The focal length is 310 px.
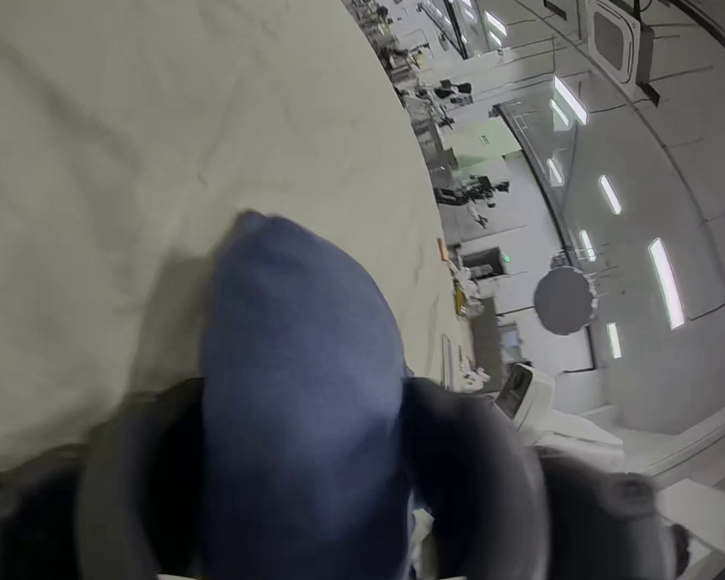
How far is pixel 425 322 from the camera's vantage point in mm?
472

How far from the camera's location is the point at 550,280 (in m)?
3.533

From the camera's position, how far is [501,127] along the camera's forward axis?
5120 millimetres

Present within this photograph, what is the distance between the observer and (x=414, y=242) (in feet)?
1.675

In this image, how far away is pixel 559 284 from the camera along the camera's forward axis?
136.04 inches

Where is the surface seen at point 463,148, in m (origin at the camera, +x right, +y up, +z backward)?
(1.993, 2.574, -5.214)

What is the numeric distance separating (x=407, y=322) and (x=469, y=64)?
315.19 inches

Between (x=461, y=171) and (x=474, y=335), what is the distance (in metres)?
3.104

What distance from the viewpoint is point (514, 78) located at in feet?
18.683

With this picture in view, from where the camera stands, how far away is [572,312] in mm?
3213

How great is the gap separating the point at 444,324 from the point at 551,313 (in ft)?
11.278

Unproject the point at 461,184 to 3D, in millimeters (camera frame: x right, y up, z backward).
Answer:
(1658, 1666, -4696)

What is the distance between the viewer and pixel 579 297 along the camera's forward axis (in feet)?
10.637

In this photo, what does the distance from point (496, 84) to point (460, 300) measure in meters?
7.505

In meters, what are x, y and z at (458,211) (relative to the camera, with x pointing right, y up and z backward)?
(1.711, 1.331, -5.133)

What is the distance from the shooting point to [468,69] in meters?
5.747
